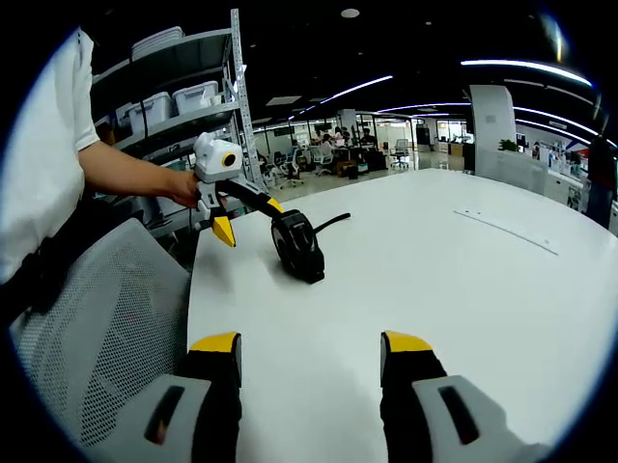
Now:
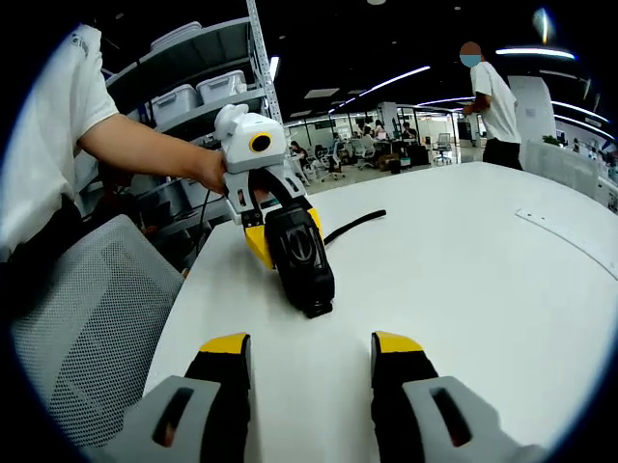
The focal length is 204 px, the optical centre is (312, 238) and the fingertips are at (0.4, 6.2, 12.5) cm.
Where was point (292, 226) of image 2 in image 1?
[296, 223]
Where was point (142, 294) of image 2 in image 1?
[156, 290]
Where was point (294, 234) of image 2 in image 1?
[301, 227]
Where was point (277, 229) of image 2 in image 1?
[287, 227]
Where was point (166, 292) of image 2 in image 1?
[177, 287]
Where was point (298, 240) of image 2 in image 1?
[303, 233]
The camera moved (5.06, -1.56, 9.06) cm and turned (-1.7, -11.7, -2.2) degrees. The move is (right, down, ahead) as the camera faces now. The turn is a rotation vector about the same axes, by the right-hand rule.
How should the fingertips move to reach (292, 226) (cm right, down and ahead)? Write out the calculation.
Match in image 1: (296, 223)
Lens distortion: small
Without the rotation = (296, 223) rotated by (1.7, 11.7, 2.2) degrees = (339, 217)
Shift in x = 339 - 292 = 47 px
Pixels from centre = 339 - 312 = 27 px
Depth = (focal length × move right - pixels from centre × move ahead) / shift = (204 × 5.06 - 27 × 9.06) / 47 = (1032.24 - 244.62) / 47 = 787.62 / 47 = 16.8 cm
Right of the camera = (x - centre x) × depth / focal length = (292 - 312) × 16.8 / 204 = -1.6 cm
Down from the camera = (y - centre y) × depth / focal length = (226 - 238) × 16.8 / 204 = -1.0 cm
From the fingertips = (right, down, depth) - fingertips = (-1.6, -1.0, 16.8) - (0.4, 6.2, 12.5) = (-2.0, -7.2, 4.3) cm
Between the fingers? no
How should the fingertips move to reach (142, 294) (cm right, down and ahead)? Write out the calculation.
Match in image 1: (156, 290)
Lens distortion: too large to triangulate
Depth by eye ≈ 20.1 cm
Right of the camera ≈ -23.5 cm
Down from the camera ≈ 7.8 cm
From the fingertips = (right, down, depth) - fingertips = (-23.5, 7.8, 20.1) - (0.4, 6.2, 12.5) = (-23.9, 1.6, 7.6) cm
Between the fingers? no
